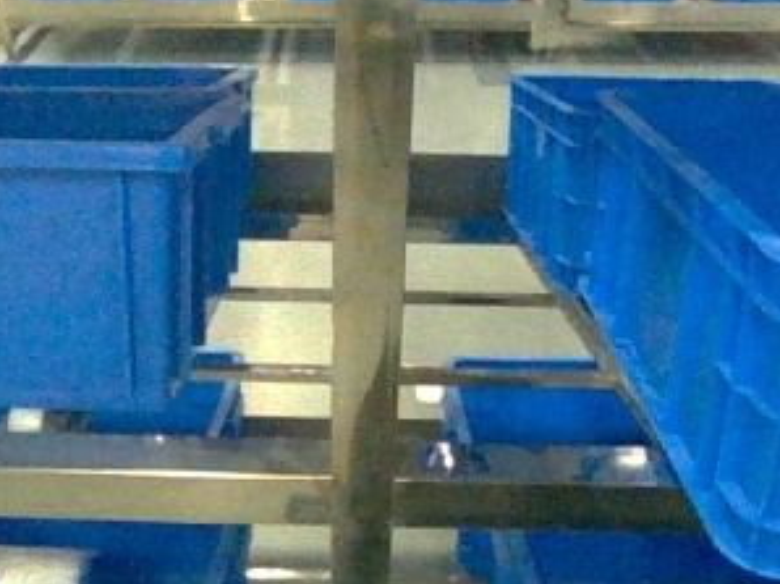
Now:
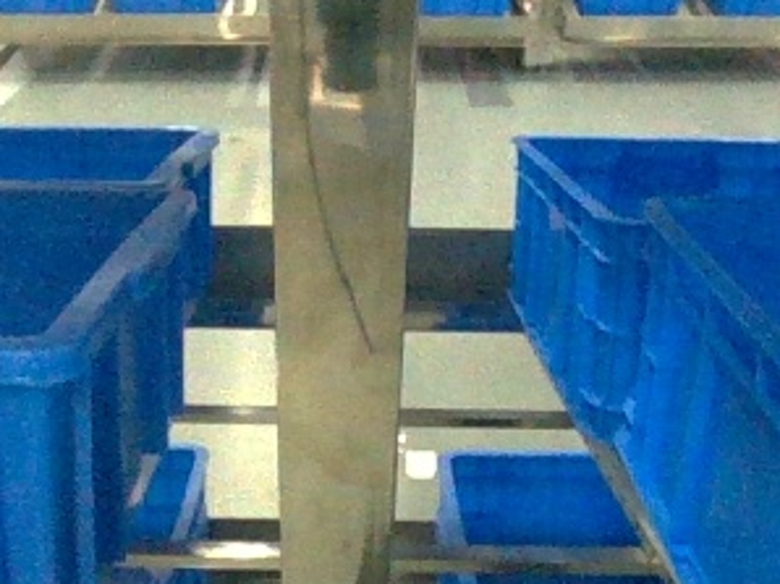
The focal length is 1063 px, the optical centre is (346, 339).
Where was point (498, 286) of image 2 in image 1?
[495, 204]
